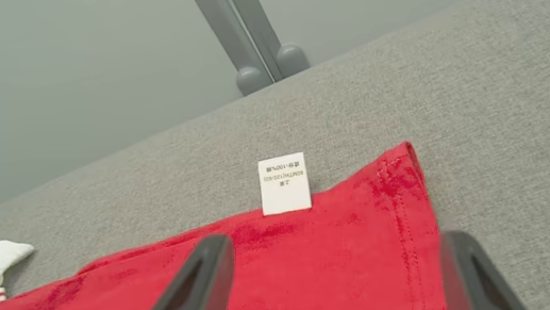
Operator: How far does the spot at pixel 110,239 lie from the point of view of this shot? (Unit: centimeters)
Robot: 34.3
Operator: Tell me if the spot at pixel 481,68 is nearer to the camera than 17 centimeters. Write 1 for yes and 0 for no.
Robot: 0
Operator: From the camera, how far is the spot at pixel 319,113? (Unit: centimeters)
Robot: 35.2
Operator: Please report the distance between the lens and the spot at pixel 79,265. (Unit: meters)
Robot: 0.334
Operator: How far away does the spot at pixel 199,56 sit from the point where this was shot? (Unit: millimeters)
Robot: 631
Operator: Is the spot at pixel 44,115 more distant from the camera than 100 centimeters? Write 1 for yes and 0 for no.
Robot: 0
